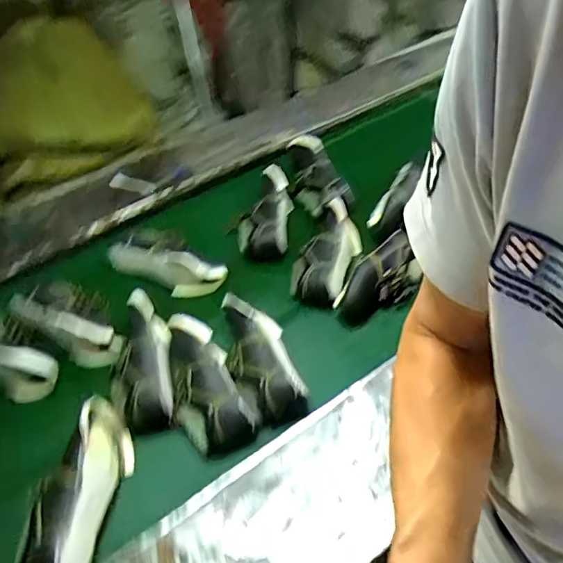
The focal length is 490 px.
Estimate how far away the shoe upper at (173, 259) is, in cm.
117.2
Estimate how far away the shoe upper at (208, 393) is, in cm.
93.5
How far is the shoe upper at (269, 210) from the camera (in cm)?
126.7
